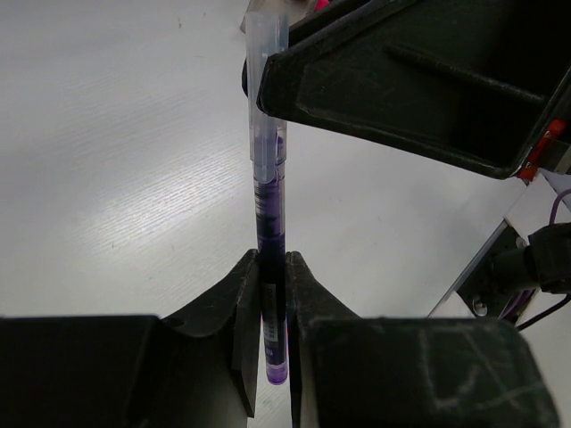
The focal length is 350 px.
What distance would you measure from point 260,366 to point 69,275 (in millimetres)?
200

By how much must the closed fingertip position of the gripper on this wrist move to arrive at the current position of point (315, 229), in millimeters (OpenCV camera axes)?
(40, -3, 287)

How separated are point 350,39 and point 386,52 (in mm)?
11

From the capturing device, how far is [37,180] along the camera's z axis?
32.3 cm

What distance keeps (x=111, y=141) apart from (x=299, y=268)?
32.6cm

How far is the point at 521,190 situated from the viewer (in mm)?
664

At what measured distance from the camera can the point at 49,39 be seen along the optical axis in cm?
37.2

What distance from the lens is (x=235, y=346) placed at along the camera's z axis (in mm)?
76

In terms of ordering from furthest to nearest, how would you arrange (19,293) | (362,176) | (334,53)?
(362,176) > (19,293) > (334,53)

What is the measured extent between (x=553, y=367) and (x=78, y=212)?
69.1 centimetres

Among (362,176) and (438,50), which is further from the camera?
(362,176)

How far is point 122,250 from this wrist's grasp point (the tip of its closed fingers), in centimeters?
24.1

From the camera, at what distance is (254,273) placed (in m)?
0.116

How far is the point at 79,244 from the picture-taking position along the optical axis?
32.1cm

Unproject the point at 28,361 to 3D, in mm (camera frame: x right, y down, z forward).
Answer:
(-24, 13, 32)

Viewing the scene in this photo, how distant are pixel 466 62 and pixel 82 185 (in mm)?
350

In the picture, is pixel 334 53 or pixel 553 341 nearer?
pixel 334 53

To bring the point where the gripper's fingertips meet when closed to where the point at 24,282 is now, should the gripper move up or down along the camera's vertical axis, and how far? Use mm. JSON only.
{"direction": "down", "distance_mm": 38}

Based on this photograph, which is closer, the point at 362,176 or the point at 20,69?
the point at 20,69

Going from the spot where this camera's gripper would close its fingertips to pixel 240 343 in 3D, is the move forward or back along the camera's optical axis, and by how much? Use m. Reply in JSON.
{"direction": "back", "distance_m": 0.070}

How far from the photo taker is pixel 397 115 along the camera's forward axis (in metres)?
0.097

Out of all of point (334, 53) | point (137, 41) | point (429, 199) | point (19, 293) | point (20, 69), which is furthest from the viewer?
point (429, 199)

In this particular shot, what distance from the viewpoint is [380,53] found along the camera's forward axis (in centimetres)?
8.8

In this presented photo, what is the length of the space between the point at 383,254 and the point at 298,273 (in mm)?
380

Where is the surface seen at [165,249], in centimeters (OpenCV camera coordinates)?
(-12.4, 3.1, 35.2)

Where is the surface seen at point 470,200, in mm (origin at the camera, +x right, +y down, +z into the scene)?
(309, -32, 588)

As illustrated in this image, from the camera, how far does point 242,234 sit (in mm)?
392
